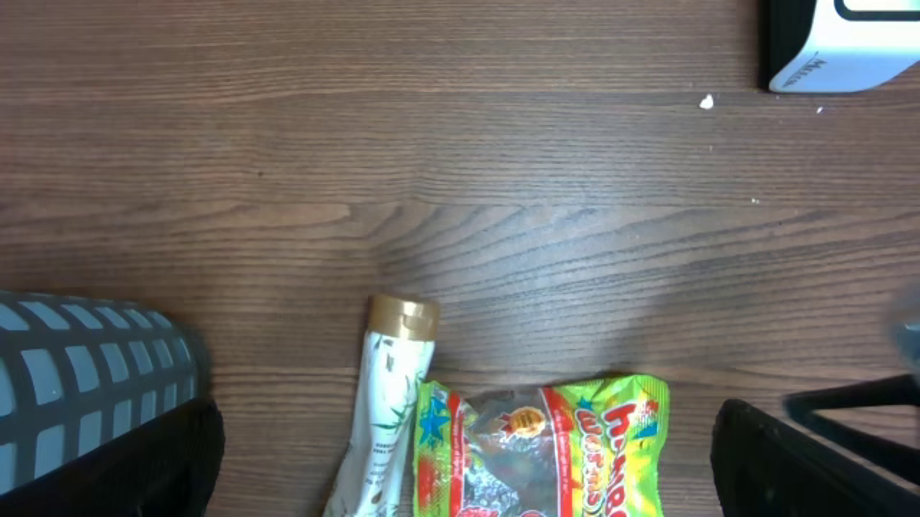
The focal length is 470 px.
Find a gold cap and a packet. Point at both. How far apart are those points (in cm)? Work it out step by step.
Gold cap: at (404, 316), depth ≈ 30.2 cm
Packet: at (538, 451), depth ≈ 30.5 cm
Gap in the image plane ≈ 12.5 cm
Depth gap = 30.5 - 30.2 = 0.3 cm
Straight-line distance = sqrt(gap in the image plane^2 + depth gap^2) = sqrt(12.5^2 + 0.3^2) = 12.5 cm
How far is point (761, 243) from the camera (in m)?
0.357
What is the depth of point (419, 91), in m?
0.362
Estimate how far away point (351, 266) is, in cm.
35.2
